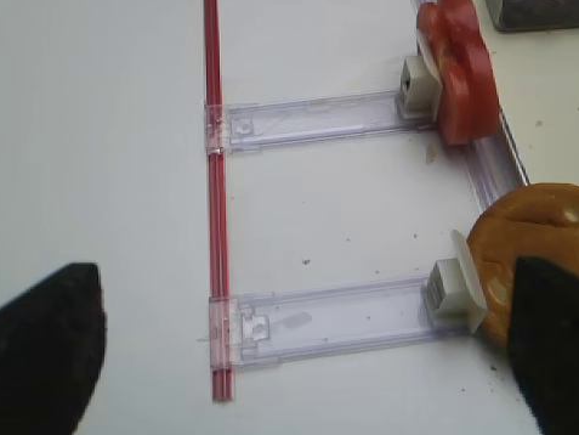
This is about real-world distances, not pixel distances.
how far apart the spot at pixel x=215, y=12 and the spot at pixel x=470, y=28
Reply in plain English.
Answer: The vector from the spot at pixel x=215, y=12 to the spot at pixel x=470, y=28 has a length of 210 millimetres.
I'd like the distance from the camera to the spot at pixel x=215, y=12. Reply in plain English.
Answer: The picture puts the spot at pixel x=215, y=12 at a depth of 458 millimetres.
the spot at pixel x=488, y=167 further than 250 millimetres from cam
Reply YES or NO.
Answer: YES.
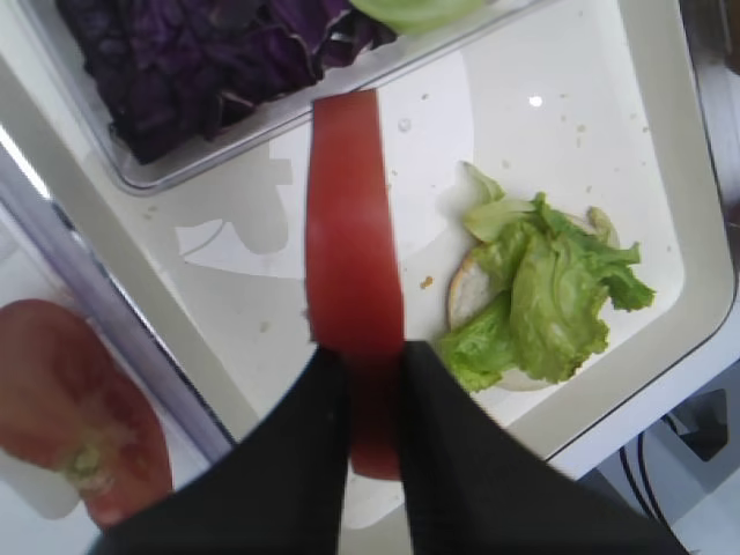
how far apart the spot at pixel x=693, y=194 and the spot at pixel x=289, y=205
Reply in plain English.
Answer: The vector from the spot at pixel x=693, y=194 to the spot at pixel x=289, y=205 has a length of 206 millimetres.
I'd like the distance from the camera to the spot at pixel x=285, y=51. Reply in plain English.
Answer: The picture puts the spot at pixel x=285, y=51 at a depth of 199 millimetres.
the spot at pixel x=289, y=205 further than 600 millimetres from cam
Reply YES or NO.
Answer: NO.
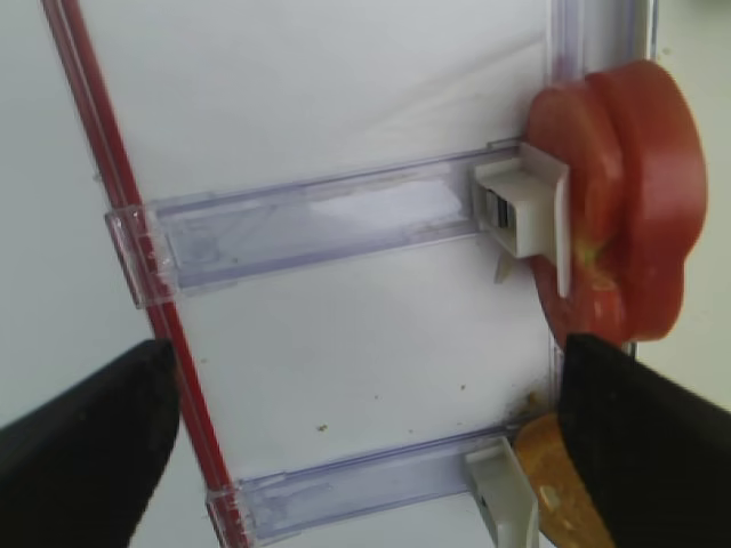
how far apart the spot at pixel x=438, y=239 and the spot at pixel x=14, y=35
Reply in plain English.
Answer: The vector from the spot at pixel x=438, y=239 to the spot at pixel x=14, y=35 has a length of 162 millimetres.
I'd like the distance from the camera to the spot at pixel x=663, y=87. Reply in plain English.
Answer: The picture puts the spot at pixel x=663, y=87 at a depth of 153 millimetres.
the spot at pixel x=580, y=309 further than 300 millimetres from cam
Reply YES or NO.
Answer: NO.
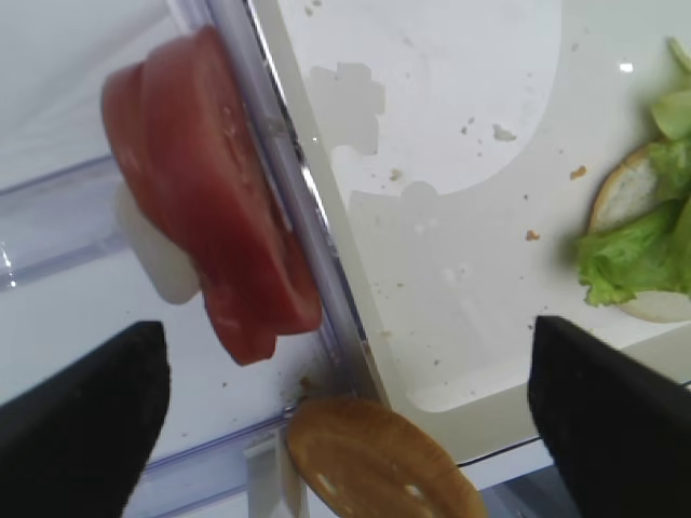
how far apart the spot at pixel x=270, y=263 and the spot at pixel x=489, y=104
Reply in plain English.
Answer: The vector from the spot at pixel x=270, y=263 to the spot at pixel x=489, y=104 has a length of 112 millimetres.
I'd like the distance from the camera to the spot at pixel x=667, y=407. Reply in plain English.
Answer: The picture puts the spot at pixel x=667, y=407 at a depth of 74 millimetres.
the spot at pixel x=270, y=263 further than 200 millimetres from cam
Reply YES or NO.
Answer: NO.
